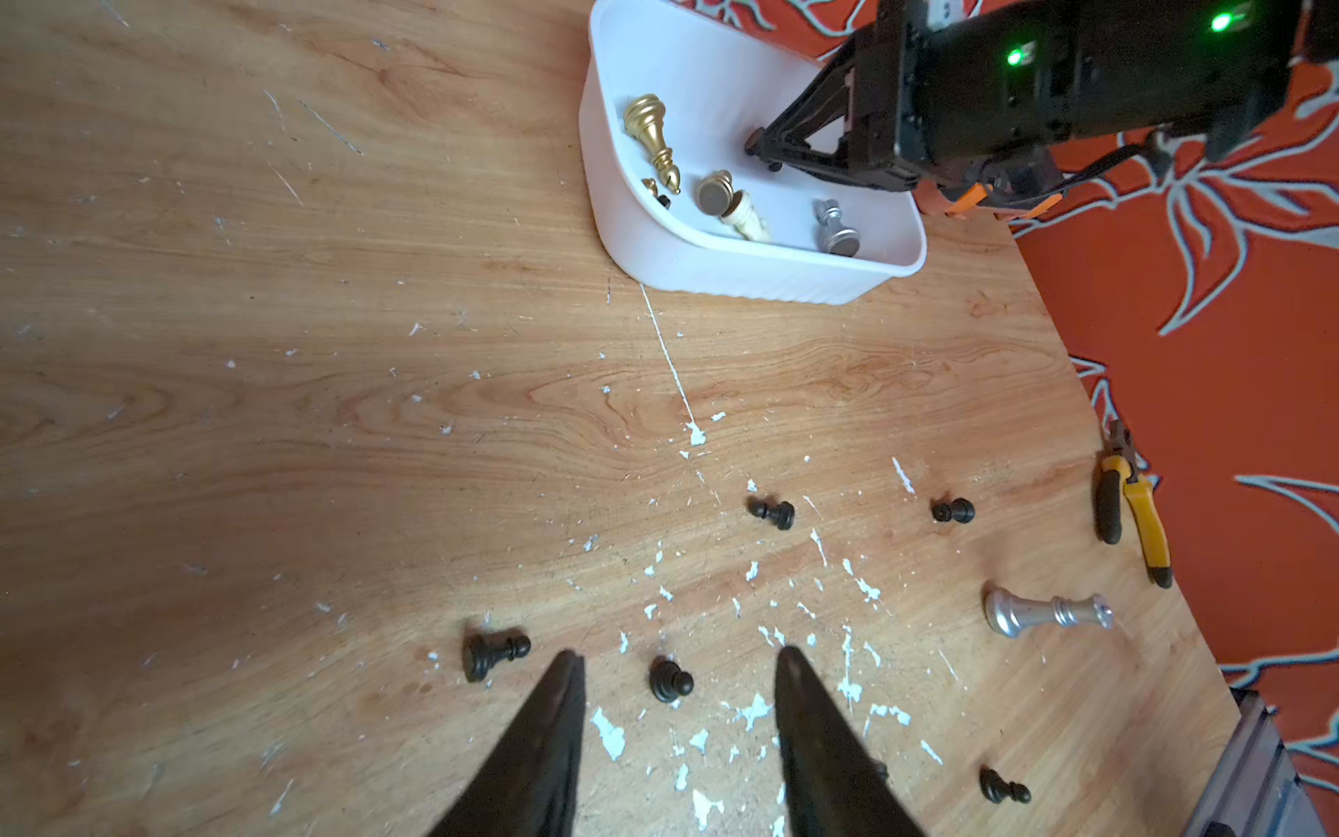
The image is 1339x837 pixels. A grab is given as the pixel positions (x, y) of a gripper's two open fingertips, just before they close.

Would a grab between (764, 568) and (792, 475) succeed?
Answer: Yes

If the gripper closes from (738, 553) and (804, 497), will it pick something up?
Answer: Yes

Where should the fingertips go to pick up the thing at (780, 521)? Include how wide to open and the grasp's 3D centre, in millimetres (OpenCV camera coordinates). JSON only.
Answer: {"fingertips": [[771, 492], [776, 544]], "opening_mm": 28, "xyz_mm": [56, 61, 272]}

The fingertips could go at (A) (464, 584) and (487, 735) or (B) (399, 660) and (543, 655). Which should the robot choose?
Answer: A

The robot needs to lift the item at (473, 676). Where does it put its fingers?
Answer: [[484, 599], [507, 697]]

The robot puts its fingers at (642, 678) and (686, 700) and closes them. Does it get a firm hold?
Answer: Yes

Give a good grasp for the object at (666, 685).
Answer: [[637, 669], [695, 692]]

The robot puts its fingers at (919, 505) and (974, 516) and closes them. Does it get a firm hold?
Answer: Yes

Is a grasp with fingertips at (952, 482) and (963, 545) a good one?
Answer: Yes

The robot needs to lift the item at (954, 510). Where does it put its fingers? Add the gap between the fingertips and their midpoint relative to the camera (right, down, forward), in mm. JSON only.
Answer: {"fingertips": [[942, 486], [953, 537]], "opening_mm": 36, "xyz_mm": [201, 74, 349]}

